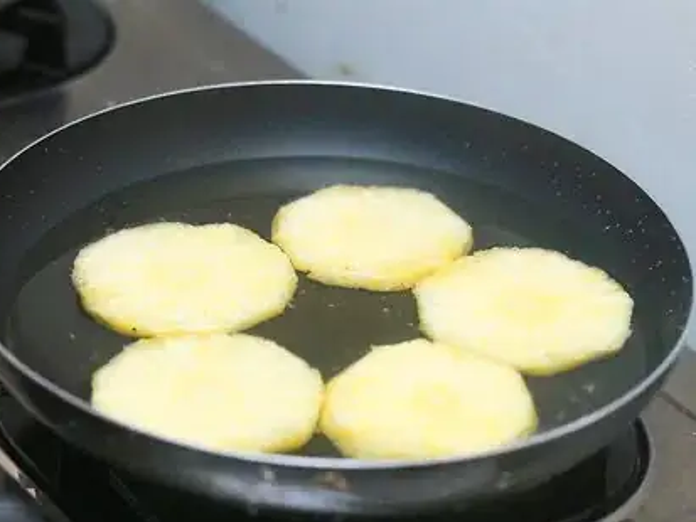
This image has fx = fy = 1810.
Query: Give me the longest visible dimension of the golden pineapple slice at pixel 213,393. Use cm. Roughly is fine. Tell me briefly.
Result: Probably 9 centimeters.
